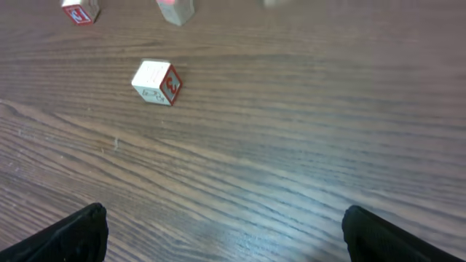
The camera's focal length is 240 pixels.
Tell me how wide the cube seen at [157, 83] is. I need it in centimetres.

4.2cm

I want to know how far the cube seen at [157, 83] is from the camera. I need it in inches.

8.3in

